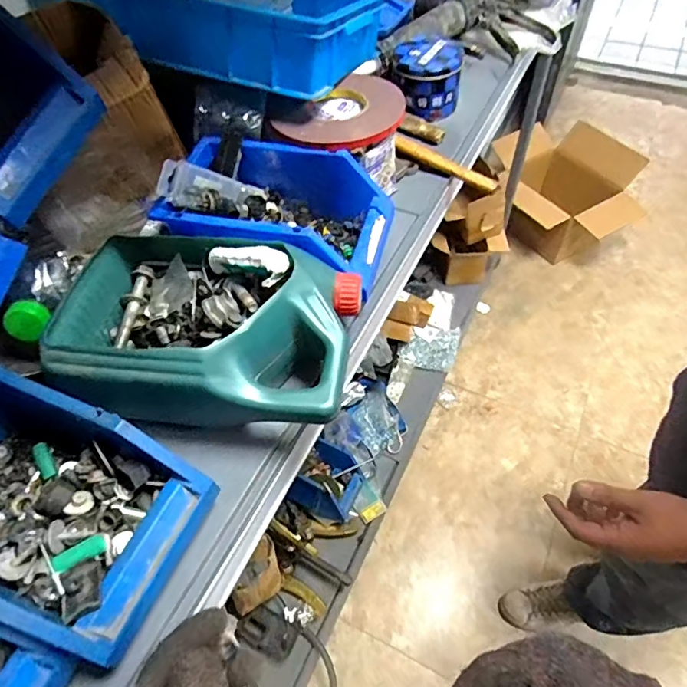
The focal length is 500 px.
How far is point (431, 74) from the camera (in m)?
0.770
